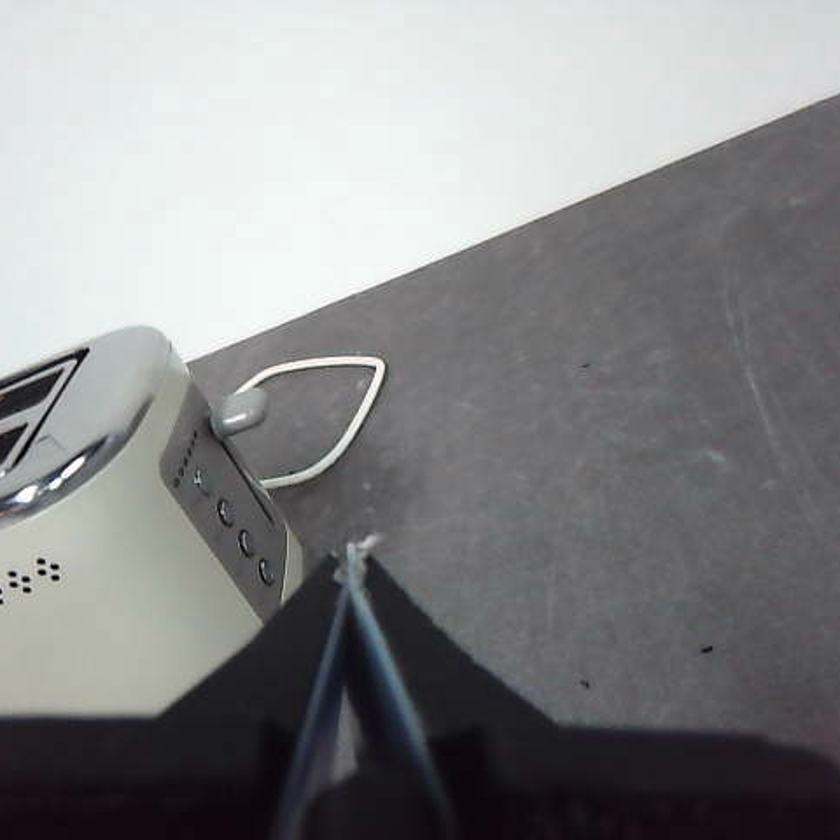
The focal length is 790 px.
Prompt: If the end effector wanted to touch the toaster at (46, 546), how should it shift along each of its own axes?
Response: Left by 12.3 cm / down by 8.7 cm / forward by 15.6 cm.

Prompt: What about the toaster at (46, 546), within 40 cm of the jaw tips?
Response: Yes.

